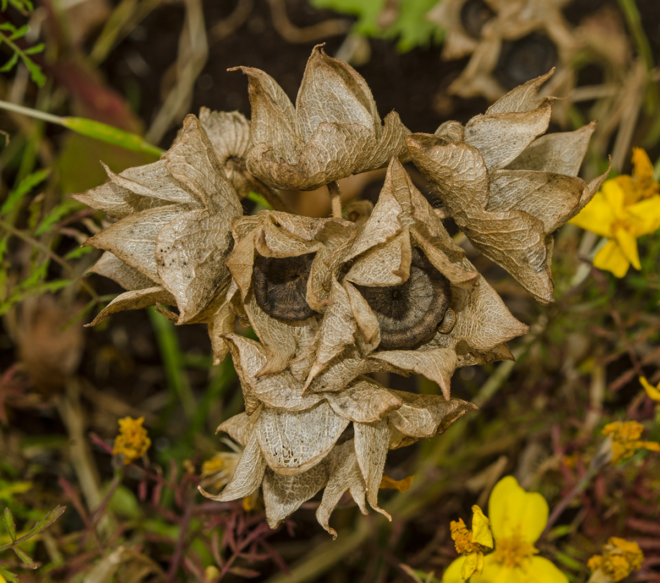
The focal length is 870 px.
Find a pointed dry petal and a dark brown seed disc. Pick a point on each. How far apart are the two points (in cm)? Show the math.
Pointed dry petal: pixel (192, 258), depth ~ 11.8 cm
Dark brown seed disc: pixel (410, 305), depth ~ 12.1 cm
Gap in the image plane ~ 3.0 cm
Depth gap = 12.1 - 11.8 = 0.3 cm
Total distance = sqrt(gap in the image plane**2 + depth gap**2) = sqrt(3.0**2 + 0.3**2) = 3.0 cm
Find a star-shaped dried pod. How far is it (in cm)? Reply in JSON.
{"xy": [320, 435], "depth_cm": 12.0}
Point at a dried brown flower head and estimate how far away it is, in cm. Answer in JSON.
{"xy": [168, 230], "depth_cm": 11.7}
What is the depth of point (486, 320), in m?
0.119
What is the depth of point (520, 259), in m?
0.122
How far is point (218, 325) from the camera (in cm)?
12.7
